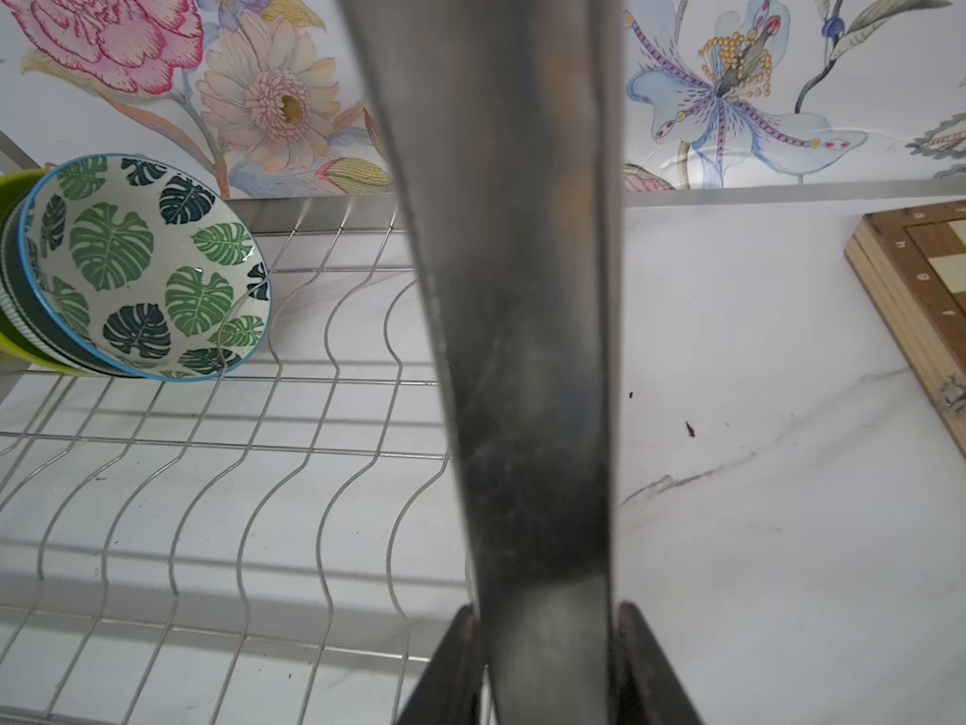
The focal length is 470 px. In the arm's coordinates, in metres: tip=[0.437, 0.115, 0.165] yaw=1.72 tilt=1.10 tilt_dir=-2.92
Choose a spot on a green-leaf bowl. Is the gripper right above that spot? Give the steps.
Green-leaf bowl: at (144, 266)
Spot straight below the gripper: (535, 632)
Gap right in the picture ~ -0.264 m
Gap up in the picture ~ 0.214 m
Picture right, in the arm's axes = (cos(yaw), sin(yaw)) = (cos(1.72), sin(1.72)) = (-0.149, 0.989)
Picture up, in the arm's axes = (-sin(yaw), cos(yaw)) = (-0.989, -0.149)
Move = gap right * picture right + gap up * picture up = -0.264 * (-0.149, 0.989) + 0.214 * (-0.989, -0.149) = (-0.172, -0.293) m
Target = tip + move = (0.437, 0.115) + (-0.172, -0.293) = (0.265, -0.178) m
Distance to move = sqrt((-0.172)**2 + (-0.293)**2) = 0.340 m
Lined up (within 0.02 m)? 0.340 >= 0.02, so no
